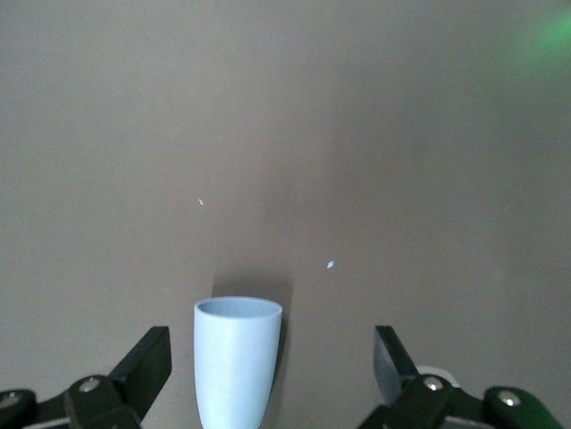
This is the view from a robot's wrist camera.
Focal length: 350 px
Q1. How far is the cup at pixel (234,359) from me, looking through this camera (mm)?
A1. 275 mm

Q2. For this image, determine the depth of point (217,202). (in mm)
A2. 361 mm

Q3. How far from the camera would you say point (456,266) is (mm)?
A3. 383 mm

Q4. Estimate the distance between the camera and point (133,48). (in mm)
A4. 370 mm

Q5. Let me know the depth of point (39,240). (in mm)
A5. 336 mm

